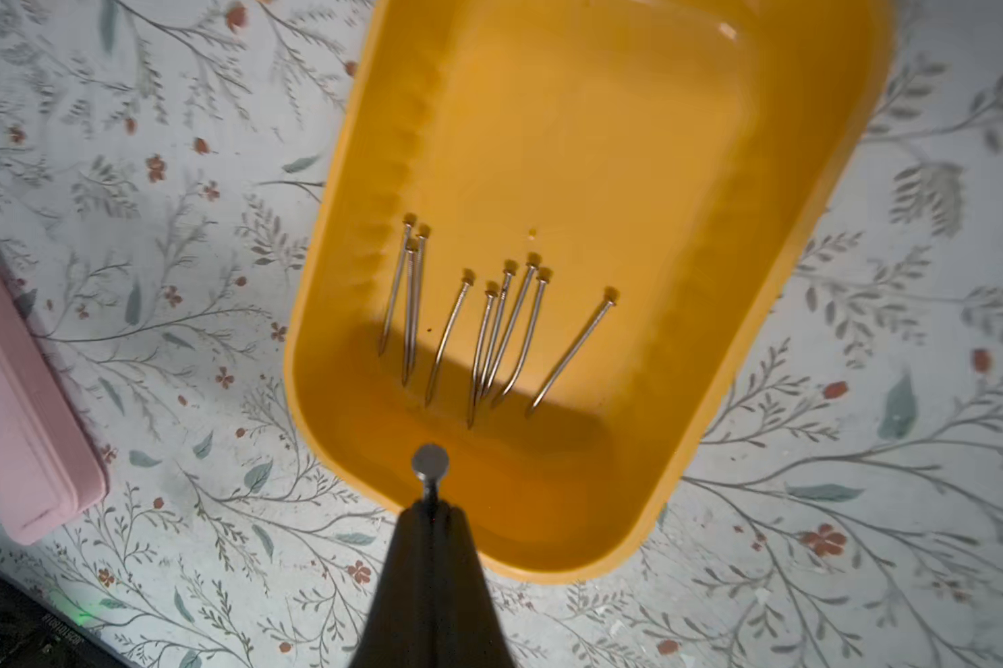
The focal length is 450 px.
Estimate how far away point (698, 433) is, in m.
0.159
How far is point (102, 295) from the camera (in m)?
0.323
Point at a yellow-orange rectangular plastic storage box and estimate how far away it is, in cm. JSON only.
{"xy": [819, 87], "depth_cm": 15.4}
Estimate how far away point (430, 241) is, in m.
0.242
